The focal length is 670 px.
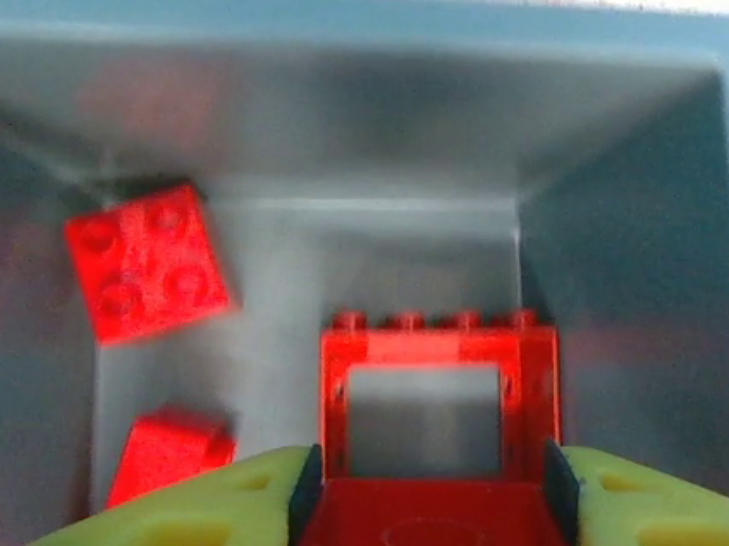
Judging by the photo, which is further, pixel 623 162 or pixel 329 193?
pixel 329 193

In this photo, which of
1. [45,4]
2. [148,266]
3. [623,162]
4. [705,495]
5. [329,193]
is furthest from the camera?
[329,193]

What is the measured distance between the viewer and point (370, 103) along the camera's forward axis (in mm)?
125

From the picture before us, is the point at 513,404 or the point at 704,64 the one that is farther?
the point at 513,404

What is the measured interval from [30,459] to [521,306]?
14.0 cm

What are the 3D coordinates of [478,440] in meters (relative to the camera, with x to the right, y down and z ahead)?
(0.036, 0.052, 0.208)

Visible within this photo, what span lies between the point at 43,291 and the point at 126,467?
0.048 m

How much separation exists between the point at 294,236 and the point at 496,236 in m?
0.064

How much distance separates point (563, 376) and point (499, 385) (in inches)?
1.19

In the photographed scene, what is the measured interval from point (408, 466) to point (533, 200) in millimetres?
90

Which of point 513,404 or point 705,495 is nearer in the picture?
point 705,495

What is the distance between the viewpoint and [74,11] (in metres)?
0.098

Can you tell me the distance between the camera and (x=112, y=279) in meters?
0.166

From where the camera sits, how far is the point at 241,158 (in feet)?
0.540

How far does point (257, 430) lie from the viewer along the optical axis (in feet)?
0.670

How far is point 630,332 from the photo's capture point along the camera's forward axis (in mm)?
142

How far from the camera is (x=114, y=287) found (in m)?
0.166

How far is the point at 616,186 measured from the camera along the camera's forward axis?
14.6 cm

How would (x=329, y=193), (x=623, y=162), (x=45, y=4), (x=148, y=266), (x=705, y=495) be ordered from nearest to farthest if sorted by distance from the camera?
(x=705, y=495) < (x=45, y=4) < (x=623, y=162) < (x=148, y=266) < (x=329, y=193)

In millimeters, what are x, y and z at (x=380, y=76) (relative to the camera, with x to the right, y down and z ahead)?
(3, -33, 112)

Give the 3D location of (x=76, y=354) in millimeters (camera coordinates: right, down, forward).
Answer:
(-75, 21, 182)

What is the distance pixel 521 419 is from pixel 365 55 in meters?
0.132

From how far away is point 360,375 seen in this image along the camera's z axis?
0.208 metres
